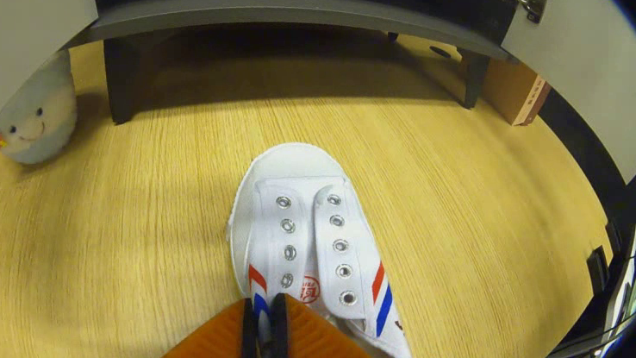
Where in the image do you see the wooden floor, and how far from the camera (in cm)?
(73, 254), 13.8 cm

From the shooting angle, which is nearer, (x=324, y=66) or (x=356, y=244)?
(x=356, y=244)

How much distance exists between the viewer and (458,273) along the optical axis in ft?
0.641

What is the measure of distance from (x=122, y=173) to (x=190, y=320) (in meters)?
0.150

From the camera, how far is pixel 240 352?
8.3 cm

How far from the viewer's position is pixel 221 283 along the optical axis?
0.160 metres

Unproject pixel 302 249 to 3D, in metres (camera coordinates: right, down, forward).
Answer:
(-0.008, 0.046, 0.153)

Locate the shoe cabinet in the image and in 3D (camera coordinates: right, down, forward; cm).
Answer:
[280,10], at (-2.3, -15.9, 18.9)

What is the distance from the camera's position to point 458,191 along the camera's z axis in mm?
249

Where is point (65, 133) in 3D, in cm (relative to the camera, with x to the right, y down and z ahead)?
(-25.0, -5.4, 18.6)

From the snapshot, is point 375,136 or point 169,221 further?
point 375,136

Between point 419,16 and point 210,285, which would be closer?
point 210,285

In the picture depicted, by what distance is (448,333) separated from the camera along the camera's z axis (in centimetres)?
16.2

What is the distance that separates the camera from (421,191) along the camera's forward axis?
0.240 meters

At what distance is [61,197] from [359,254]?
24.6 cm

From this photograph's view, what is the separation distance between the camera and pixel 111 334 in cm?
11.4

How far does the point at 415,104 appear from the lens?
33.1 centimetres

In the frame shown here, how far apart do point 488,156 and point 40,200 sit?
18.93 inches

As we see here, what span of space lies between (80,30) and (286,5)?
0.173 m
